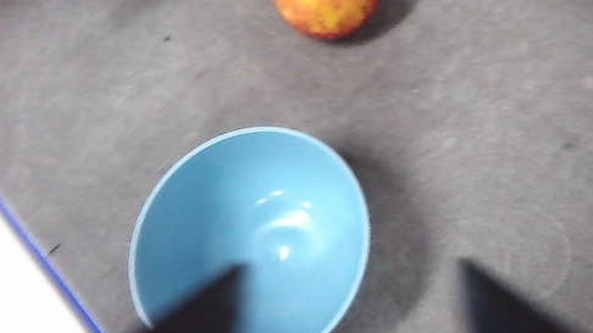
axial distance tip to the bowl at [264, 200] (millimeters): 183
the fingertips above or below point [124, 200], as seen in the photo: below
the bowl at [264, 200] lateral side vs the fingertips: left
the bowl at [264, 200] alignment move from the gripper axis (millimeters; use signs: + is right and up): -52, -75
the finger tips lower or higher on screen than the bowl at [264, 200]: lower
